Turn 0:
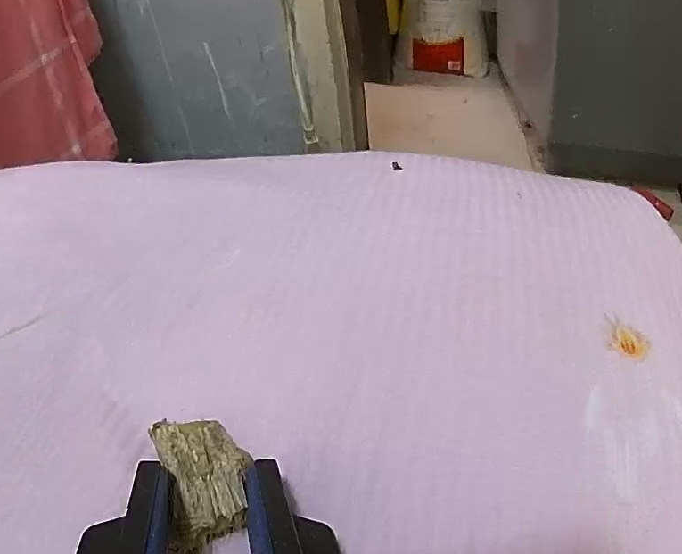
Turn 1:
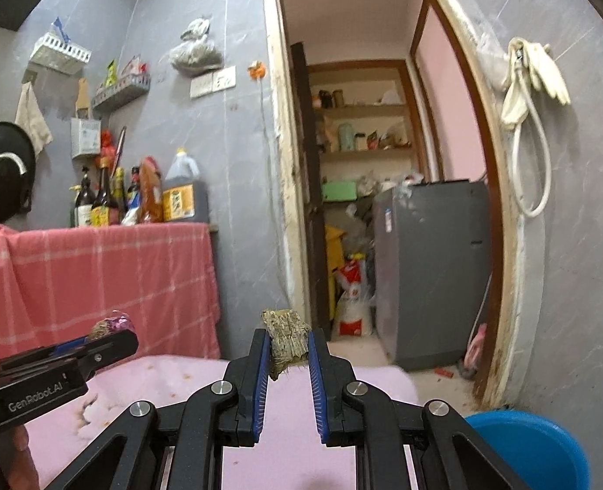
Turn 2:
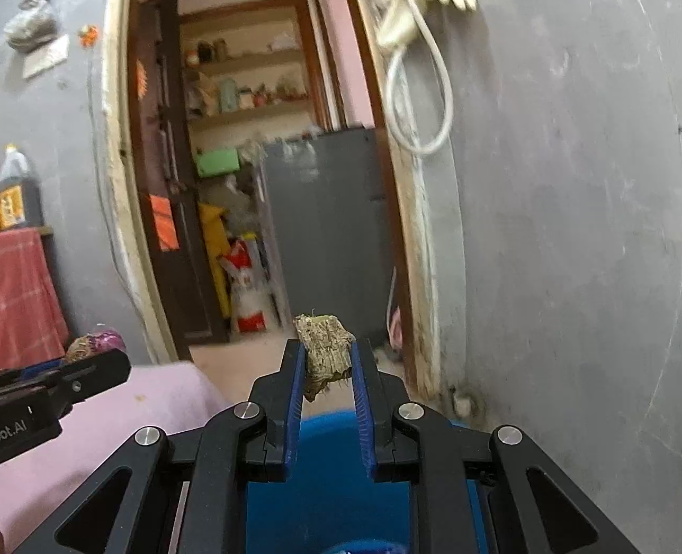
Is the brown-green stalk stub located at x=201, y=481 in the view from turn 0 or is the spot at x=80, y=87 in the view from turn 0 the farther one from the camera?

The spot at x=80, y=87 in the view from turn 0.

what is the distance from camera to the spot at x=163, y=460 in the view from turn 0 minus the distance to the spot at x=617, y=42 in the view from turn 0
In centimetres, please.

-71.7 cm.

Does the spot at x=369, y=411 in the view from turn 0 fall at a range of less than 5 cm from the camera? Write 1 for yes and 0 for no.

0

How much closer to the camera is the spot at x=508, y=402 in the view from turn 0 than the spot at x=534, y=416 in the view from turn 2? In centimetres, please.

48.2 cm.

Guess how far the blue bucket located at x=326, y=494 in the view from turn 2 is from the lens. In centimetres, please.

35.7 cm.

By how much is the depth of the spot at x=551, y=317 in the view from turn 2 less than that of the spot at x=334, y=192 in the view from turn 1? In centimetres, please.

128.8 cm.

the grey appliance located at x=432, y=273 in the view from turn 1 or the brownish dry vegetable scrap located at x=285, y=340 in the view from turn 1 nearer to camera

The brownish dry vegetable scrap.

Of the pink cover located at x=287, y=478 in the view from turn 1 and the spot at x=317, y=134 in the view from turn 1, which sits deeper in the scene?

The spot at x=317, y=134 in the view from turn 1.

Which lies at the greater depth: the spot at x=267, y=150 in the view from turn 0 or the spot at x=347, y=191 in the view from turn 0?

The spot at x=267, y=150 in the view from turn 0.

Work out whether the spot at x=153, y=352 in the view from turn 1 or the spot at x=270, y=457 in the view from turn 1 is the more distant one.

The spot at x=153, y=352 in the view from turn 1.

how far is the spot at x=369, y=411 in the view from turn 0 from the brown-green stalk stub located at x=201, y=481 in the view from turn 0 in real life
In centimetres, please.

4.3 cm.

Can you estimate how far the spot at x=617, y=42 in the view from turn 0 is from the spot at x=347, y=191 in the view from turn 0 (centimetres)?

90.7 cm.

